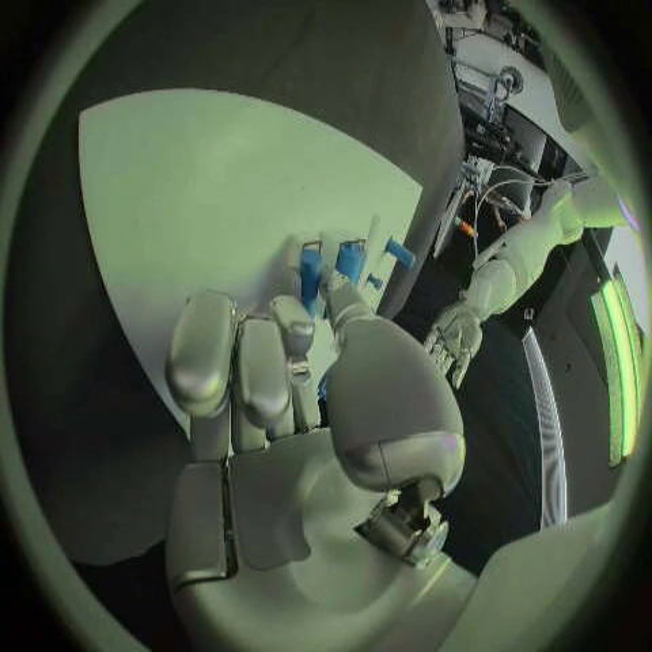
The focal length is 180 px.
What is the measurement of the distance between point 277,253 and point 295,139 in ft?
0.205

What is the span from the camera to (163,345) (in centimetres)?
8.4

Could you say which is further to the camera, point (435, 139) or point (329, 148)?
point (435, 139)

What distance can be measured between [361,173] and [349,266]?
7.3 centimetres

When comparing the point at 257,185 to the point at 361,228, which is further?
the point at 361,228

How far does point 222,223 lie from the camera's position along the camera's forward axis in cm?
8.3

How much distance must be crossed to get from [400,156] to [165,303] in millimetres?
254

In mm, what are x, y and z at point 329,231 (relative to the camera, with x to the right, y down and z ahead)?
(7, -65, 152)

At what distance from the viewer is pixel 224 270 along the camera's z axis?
9.8cm

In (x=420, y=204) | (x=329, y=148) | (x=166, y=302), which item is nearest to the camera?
(x=166, y=302)

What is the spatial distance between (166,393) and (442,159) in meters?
0.523

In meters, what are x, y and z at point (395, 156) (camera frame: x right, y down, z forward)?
(0.086, -0.155, 0.167)

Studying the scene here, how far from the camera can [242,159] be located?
0.073 meters

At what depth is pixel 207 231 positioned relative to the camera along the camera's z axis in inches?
3.10

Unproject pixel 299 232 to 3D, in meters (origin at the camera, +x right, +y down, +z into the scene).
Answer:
(-0.016, -0.054, 0.128)

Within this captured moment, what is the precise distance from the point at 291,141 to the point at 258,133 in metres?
0.022

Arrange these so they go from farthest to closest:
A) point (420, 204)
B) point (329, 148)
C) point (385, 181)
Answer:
1. point (420, 204)
2. point (385, 181)
3. point (329, 148)

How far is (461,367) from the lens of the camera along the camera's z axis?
302 mm

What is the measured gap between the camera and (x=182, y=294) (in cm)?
8.3

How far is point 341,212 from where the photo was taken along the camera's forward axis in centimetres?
15.0

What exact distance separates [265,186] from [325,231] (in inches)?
2.63

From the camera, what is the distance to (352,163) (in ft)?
0.423

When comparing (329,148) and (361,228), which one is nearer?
(329,148)
